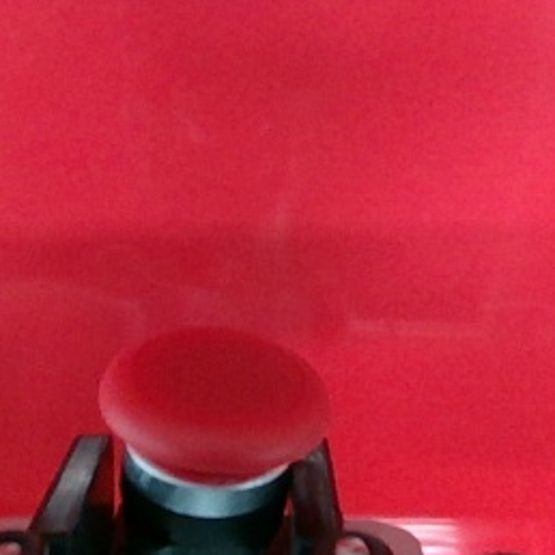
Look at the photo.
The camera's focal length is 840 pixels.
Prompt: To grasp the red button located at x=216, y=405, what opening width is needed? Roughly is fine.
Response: ~4 cm

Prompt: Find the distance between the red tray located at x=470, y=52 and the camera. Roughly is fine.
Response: ~20 cm

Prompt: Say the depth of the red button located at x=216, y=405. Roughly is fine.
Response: ~14 cm

